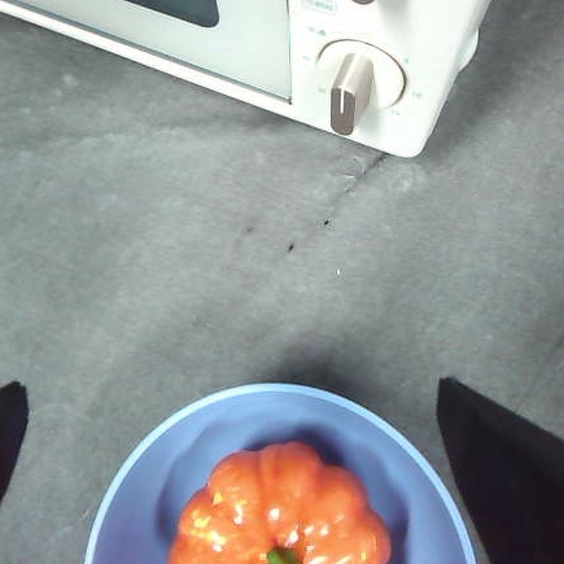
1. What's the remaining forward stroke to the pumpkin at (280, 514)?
around 5.0 centimeters
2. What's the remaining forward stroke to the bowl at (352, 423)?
around 8.1 centimeters
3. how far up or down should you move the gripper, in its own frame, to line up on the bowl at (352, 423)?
down: 6.7 centimeters
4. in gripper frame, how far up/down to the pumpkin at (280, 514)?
down: 8.1 centimeters
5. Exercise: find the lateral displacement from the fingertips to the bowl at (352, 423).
right: 4.5 centimeters
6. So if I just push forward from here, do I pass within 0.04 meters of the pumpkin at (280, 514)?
no
